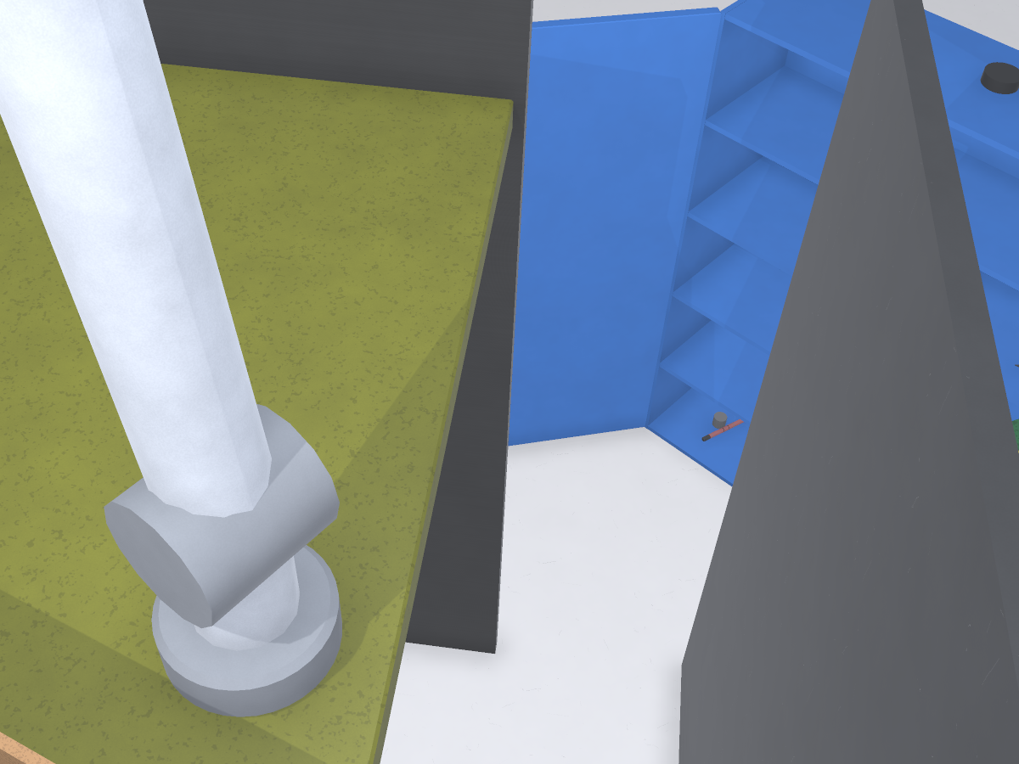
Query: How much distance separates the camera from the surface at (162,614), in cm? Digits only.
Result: 60.1
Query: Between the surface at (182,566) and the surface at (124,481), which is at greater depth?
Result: surface at (124,481)
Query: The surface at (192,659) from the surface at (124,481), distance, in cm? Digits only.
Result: 15.5
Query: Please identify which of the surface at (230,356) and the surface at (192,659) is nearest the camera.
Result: surface at (230,356)
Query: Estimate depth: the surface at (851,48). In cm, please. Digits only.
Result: 132.9
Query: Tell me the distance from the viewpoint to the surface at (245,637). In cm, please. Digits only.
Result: 58.2
